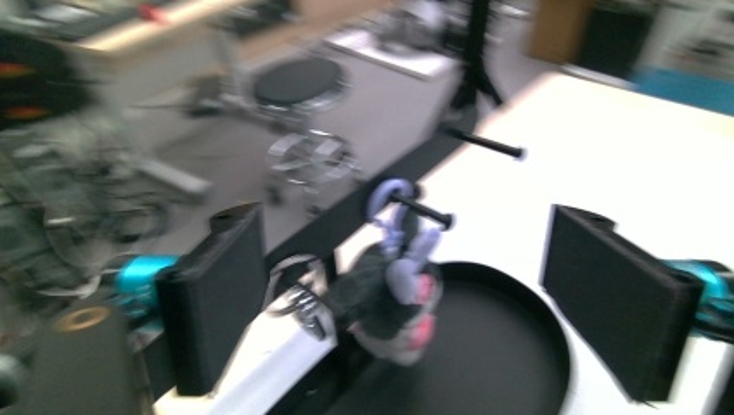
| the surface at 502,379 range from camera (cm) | 29 |
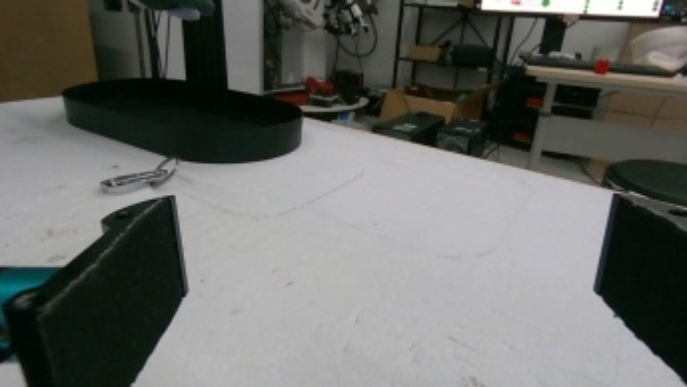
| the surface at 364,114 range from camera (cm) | 313 |
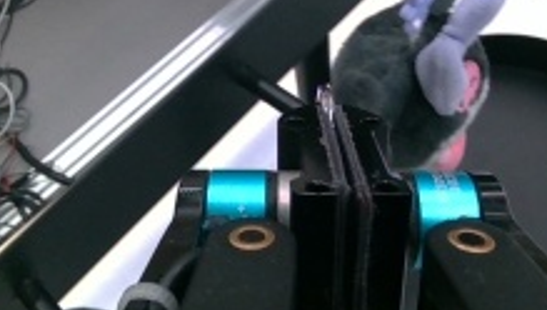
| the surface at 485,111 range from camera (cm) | 31 |
